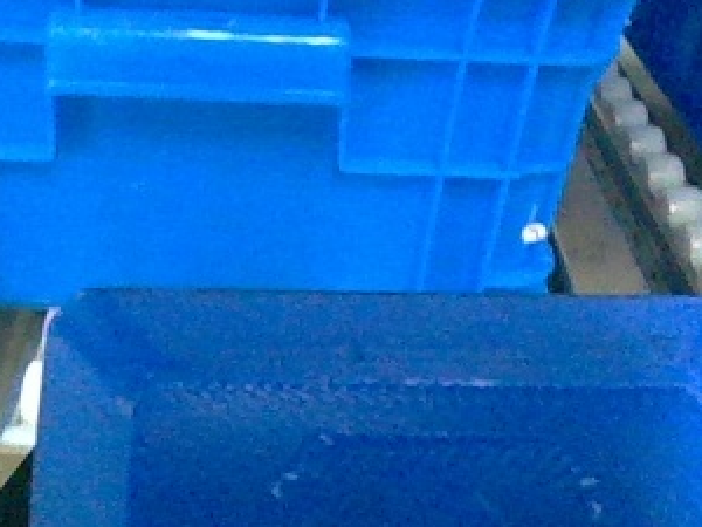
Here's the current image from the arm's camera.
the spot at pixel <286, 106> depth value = 13.3 inches
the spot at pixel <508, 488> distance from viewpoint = 2.5 inches
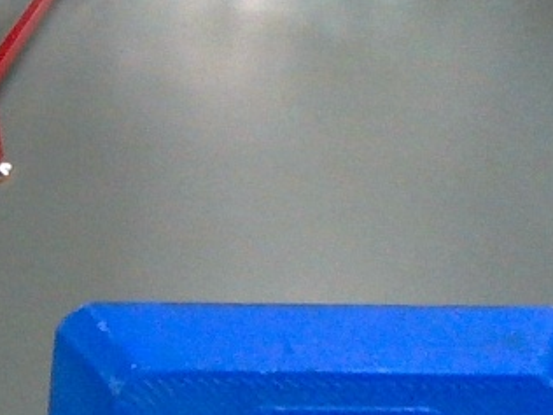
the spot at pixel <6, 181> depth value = 69.8 inches
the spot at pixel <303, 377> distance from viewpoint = 2.7 inches
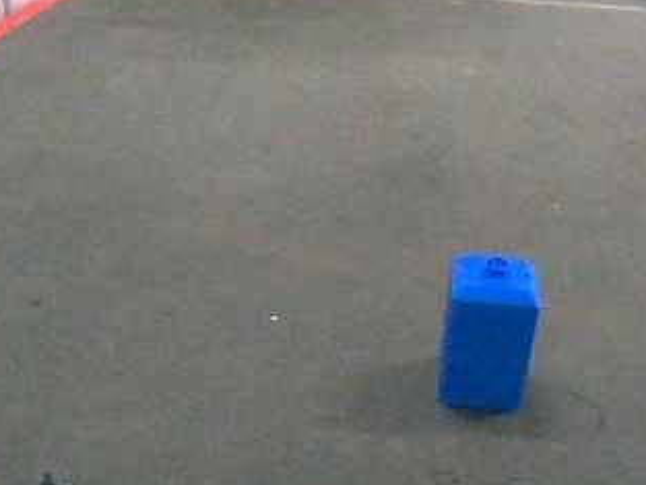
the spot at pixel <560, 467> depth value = 15.7 inches
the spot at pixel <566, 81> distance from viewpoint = 40.3 inches
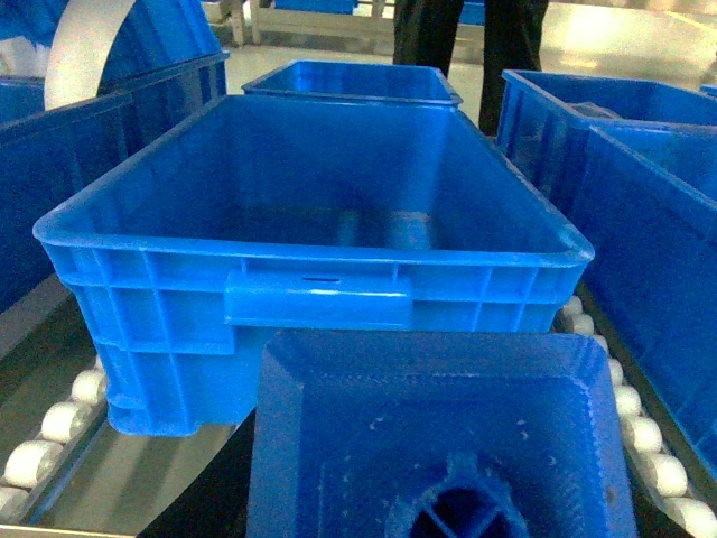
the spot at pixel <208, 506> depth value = 2.5 inches
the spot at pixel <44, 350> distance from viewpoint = 15.8 inches
